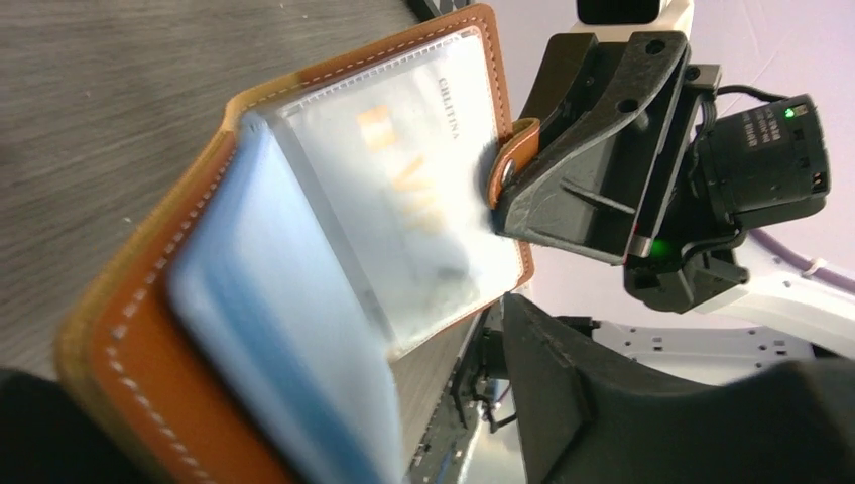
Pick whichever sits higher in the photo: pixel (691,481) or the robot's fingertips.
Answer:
The robot's fingertips are higher in the photo.
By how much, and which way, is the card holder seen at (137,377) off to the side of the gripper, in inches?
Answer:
Left: 1 inch.
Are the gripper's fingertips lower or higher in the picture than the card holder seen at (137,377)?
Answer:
In the picture, the gripper's fingertips appear higher than the card holder seen at (137,377).
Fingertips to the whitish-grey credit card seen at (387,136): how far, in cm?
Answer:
6 centimeters.
